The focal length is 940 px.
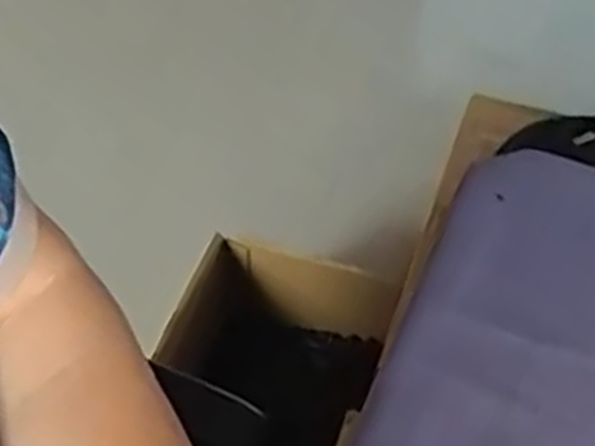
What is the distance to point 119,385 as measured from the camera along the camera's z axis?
365 mm

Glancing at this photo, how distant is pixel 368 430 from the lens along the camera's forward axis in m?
0.427

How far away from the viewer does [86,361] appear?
364mm

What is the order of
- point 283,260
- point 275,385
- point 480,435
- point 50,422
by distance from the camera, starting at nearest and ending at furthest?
point 50,422
point 480,435
point 275,385
point 283,260

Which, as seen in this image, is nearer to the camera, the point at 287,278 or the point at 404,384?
the point at 404,384

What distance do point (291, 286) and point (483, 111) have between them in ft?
0.965

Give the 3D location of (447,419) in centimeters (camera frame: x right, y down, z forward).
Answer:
(6.9, 9.1, 43.0)

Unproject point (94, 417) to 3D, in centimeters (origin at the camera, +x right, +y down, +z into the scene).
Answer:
(-7.6, 7.3, 35.5)

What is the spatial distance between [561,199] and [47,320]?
29.5cm

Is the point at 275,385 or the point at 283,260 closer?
the point at 275,385

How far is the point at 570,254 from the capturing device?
50.3 centimetres

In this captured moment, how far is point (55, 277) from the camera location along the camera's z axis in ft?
1.226

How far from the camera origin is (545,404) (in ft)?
1.431

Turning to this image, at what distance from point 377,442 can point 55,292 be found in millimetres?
157

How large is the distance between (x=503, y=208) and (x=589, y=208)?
0.160 feet

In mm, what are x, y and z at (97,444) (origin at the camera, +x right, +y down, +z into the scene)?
(-74, 82, 351)

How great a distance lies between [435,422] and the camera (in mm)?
428

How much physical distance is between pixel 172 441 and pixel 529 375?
17.7 centimetres

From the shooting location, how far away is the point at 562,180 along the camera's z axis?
53.6cm

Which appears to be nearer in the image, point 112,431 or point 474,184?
point 112,431

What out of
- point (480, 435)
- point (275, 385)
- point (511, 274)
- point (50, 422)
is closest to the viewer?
point (50, 422)

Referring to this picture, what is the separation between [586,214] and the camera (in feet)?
1.701

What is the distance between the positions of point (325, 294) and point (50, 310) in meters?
0.633
